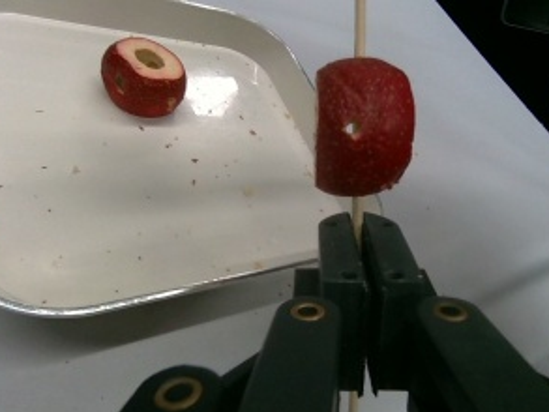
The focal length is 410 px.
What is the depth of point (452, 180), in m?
0.267
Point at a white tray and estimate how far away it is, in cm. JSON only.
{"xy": [132, 210], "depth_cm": 14.1}
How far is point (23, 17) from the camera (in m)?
0.166
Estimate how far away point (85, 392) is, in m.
0.107
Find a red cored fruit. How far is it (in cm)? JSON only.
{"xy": [143, 72], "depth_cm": 15.2}
